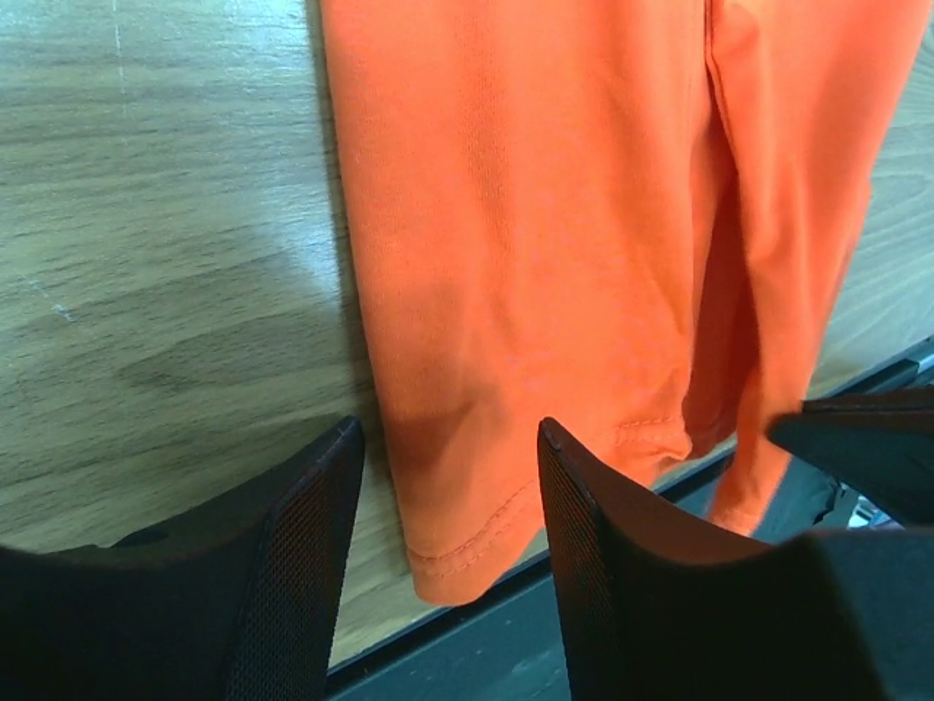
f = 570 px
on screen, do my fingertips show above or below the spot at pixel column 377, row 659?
above
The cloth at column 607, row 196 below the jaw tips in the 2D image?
nope
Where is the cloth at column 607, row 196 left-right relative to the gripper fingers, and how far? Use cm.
right 4.7
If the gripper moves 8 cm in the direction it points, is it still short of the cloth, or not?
nope
